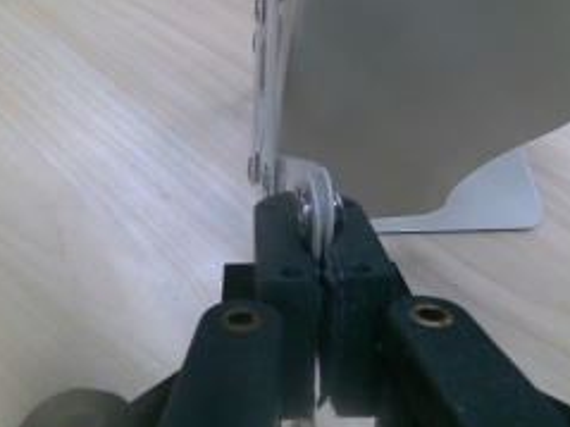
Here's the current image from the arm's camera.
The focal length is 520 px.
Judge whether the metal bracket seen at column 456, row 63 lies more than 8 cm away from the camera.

Yes.

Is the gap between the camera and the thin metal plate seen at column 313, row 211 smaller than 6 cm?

No.

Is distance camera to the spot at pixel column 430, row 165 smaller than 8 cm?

No.

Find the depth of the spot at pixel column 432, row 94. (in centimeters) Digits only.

13.3

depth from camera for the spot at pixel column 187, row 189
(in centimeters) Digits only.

24.9

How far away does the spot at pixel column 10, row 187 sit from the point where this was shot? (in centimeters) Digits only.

24.1

